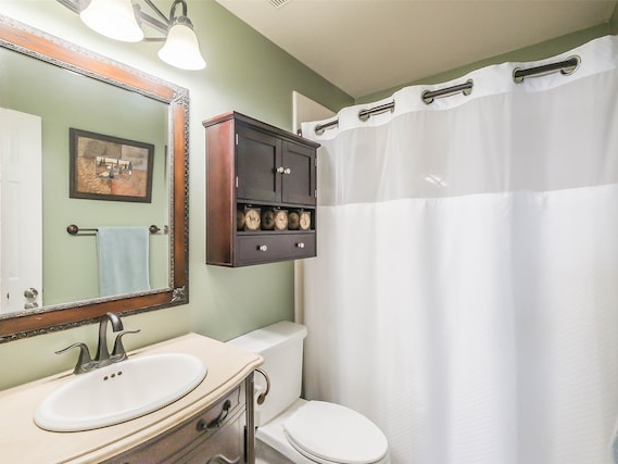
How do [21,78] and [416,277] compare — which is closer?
[21,78]

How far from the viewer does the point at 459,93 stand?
1389mm

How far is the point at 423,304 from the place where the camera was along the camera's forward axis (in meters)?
1.47

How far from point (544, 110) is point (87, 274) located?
187cm

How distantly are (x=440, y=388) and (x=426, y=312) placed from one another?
36 centimetres

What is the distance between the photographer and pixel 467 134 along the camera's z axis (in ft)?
4.44

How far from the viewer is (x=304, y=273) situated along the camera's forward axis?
1.88 m

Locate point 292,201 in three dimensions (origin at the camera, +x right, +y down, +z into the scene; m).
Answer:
(-0.09, -0.16, 1.56)

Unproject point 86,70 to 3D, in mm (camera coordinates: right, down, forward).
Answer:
(-770, -558, 977)

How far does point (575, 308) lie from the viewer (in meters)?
1.19

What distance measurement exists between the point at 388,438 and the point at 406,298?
2.49 feet

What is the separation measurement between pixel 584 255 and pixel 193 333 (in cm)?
164

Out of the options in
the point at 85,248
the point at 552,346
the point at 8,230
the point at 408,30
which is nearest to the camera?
the point at 8,230

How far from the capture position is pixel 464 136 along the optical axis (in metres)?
1.36

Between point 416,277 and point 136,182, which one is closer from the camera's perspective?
point 136,182

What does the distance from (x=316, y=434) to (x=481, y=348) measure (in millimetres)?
829

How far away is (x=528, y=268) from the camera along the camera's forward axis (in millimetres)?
1294

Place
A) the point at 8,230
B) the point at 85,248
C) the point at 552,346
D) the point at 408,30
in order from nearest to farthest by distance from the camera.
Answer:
the point at 8,230
the point at 85,248
the point at 552,346
the point at 408,30

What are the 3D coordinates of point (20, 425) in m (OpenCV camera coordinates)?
(-0.69, 0.46, 0.67)

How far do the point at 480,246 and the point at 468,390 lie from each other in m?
0.65

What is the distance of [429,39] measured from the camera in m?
1.73

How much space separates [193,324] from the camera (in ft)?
4.28
